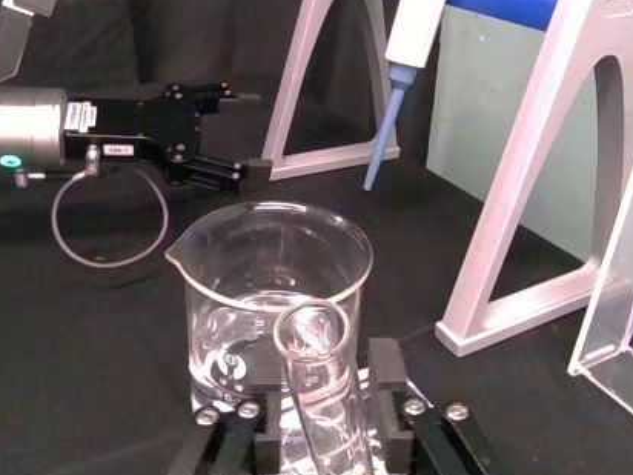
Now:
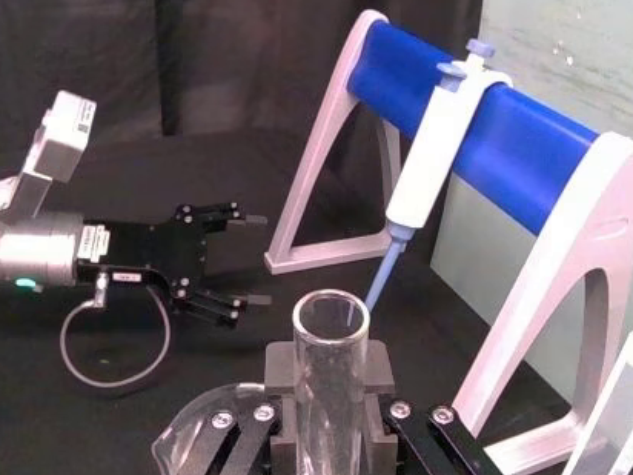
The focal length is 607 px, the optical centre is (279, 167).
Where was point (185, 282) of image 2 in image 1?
[181, 147]
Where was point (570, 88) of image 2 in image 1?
out of view
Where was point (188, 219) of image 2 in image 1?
[178, 95]
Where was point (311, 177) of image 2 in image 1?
[298, 74]
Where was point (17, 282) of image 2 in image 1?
[1, 160]
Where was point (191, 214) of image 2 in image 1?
[181, 92]
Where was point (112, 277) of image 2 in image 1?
[103, 150]
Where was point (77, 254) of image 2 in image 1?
[64, 126]
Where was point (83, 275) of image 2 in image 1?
[72, 151]
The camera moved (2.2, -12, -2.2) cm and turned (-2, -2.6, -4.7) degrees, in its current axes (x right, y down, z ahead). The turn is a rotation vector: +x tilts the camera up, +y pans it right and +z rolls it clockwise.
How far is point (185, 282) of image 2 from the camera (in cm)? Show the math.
Same point in image 1: (181, 147)
Lens distortion: small
Corrected for the turn = (181, 147) rotated by (2, 2.6, 4.7) degrees = (212, 119)
Disparity in y = 119 − 282 = -163 px
Pixels from centre = 119 − 167 = -48 px
Depth = (focal length × move down − pixels from centre × move ahead) / disparity = (607 × (-12) − (-48) × (-2.2)) / (-163) = (-7284 − 105.6) / (-163) = -7389.6 / (-163) = 45.3 cm
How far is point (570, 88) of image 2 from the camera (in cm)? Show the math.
Same point in image 1: out of view, so can't triangulate
Estimated depth ≈ 80.8 cm
